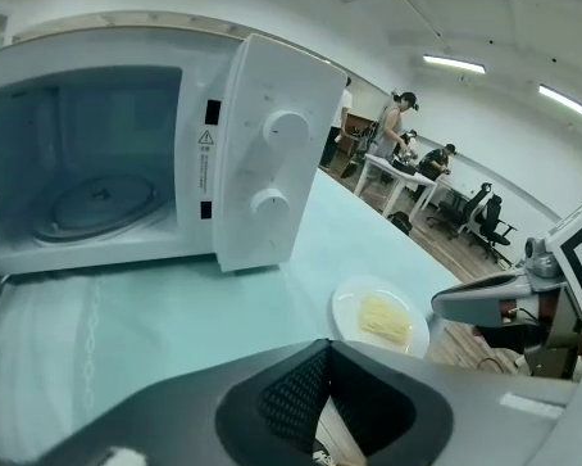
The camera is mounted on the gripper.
Question: I'd like the distance from the camera to the spot at pixel (235, 312). Tell me briefly.
Answer: 212 millimeters.

Question: I'd like the distance from the camera to the spot at pixel (323, 195). Tell me briefly.
Answer: 572 millimeters.

Question: I'd like the distance from the camera to the spot at pixel (223, 240). Tell me briefly.
Answer: 215 millimeters.

Question: I'd like the distance from the camera to the spot at pixel (207, 231). Tell me briefly.
Answer: 231 millimeters.

Question: I'd like the distance from the camera to the spot at pixel (385, 338). Tell me briefly.
Answer: 203 millimeters.

